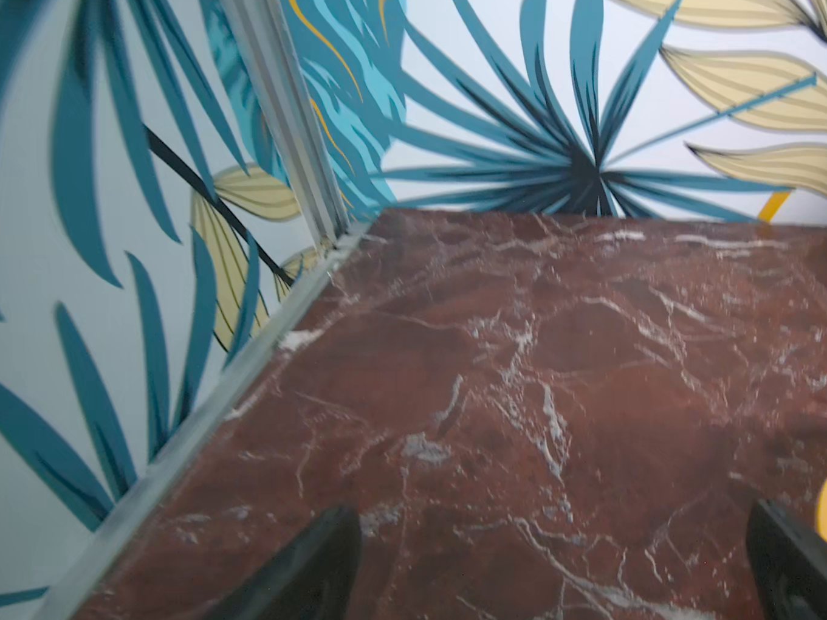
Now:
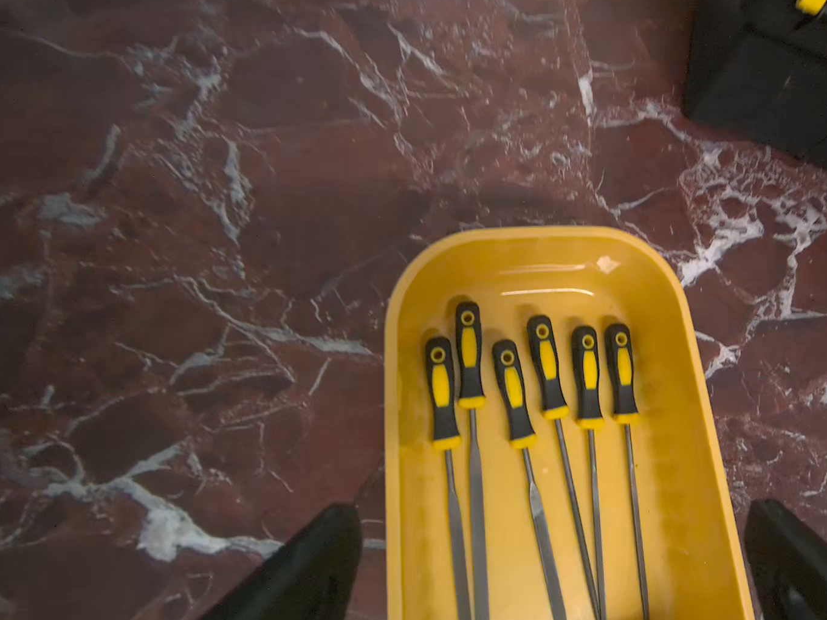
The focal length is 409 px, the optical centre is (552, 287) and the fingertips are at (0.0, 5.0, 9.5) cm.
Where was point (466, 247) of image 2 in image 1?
out of view
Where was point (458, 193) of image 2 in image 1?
[762, 426]
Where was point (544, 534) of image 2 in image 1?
out of view
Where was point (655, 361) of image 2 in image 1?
out of view
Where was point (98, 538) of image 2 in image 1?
out of view
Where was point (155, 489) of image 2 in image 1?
out of view
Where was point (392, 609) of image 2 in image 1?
out of view
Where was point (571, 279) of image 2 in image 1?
out of view
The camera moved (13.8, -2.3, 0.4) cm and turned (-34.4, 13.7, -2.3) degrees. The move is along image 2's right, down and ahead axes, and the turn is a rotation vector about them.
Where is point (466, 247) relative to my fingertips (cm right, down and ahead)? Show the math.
Match in image 1: out of view, so can't triangulate
Depth ≈ 22.1 cm
Right of the camera ≈ -4.6 cm
Down from the camera ≈ -2.0 cm
Offset = (right, down, depth) - fingertips = (-4.6, -2.0, 22.1) - (0.0, 5.0, 9.5) = (-4.6, -7.0, 12.6) cm
Would the fingertips close on that exact spot? no
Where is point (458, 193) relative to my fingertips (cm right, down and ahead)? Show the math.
Match in image 1: (762, 426)
Lens distortion: small
Corrected for the turn = (762, 426) rotated by (34.4, -13.7, 2.3) degrees = (645, 176)
Shift in x = 645 - 458 = 187 px
Pixels from centre = 645 - 552 = 93 px
Depth = (focal length × move right - pixels from centre × move ahead) / shift = (409 × 13.8 - 93 × 0.4) / 187 = (5644.2 - 37.2) / 187 = 5607 / 187 = 30.0 cm
Right of the camera ≈ -6.9 cm
Down from the camera ≈ -6.4 cm
Offset = (right, down, depth) - fingertips = (-6.9, -6.4, 30.0) - (0.0, 5.0, 9.5) = (-6.9, -11.4, 20.5) cm
Would the fingertips close on that exact spot? no
